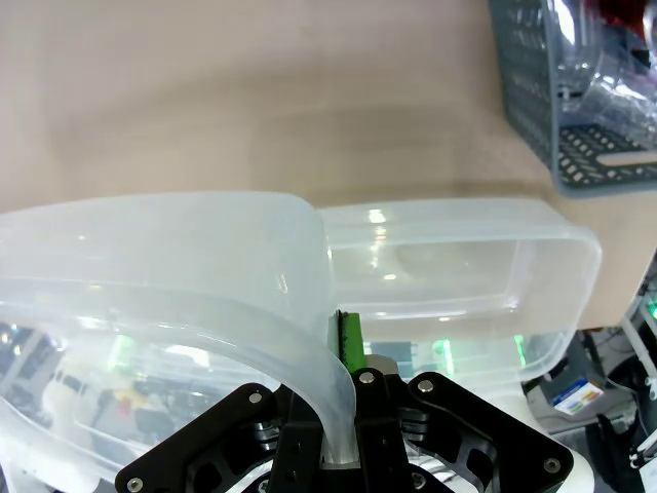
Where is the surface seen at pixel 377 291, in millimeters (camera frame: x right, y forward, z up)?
(58, 444, -44)

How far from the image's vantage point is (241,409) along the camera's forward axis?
97 mm

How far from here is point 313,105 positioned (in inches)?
12.66

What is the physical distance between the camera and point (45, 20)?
0.847 feet

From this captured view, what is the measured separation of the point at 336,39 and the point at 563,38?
0.698 feet

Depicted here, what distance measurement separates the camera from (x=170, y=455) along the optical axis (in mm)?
78

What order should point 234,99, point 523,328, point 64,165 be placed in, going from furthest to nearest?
point 523,328 > point 64,165 > point 234,99

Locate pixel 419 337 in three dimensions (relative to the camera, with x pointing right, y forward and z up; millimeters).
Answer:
(123, 488, -112)

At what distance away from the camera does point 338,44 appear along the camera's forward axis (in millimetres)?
288

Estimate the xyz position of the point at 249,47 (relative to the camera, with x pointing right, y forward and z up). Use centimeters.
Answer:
(-7.0, 29.2, 18.3)

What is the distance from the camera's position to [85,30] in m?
0.272

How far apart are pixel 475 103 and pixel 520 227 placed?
0.402 feet

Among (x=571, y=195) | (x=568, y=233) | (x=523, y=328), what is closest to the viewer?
(x=571, y=195)

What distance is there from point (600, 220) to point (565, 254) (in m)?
0.101

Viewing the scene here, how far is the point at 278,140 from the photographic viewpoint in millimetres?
343

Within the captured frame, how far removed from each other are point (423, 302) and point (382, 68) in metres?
0.279

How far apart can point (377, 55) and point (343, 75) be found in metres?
0.035

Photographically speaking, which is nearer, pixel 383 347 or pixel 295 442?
pixel 295 442

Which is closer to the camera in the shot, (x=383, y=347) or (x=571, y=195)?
(x=571, y=195)

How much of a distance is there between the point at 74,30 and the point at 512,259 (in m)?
0.551

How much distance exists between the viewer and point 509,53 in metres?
0.250

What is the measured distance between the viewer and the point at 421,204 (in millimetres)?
359
